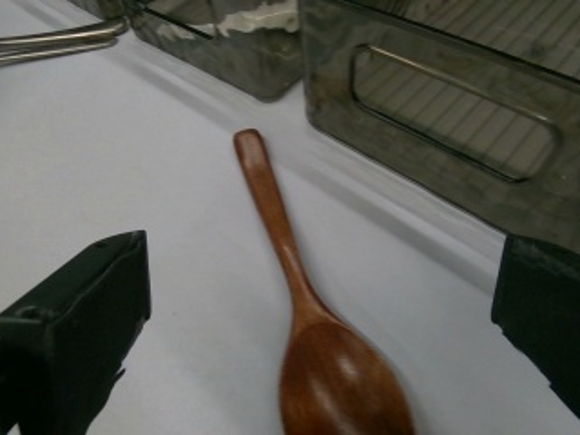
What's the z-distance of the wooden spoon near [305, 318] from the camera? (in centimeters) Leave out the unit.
14.9

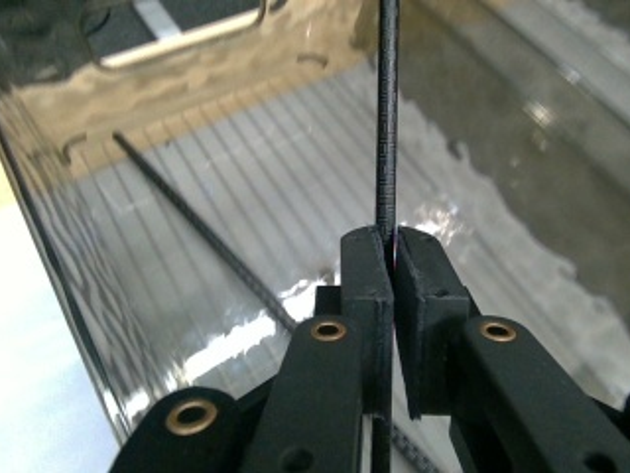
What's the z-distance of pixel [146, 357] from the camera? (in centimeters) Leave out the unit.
15.8

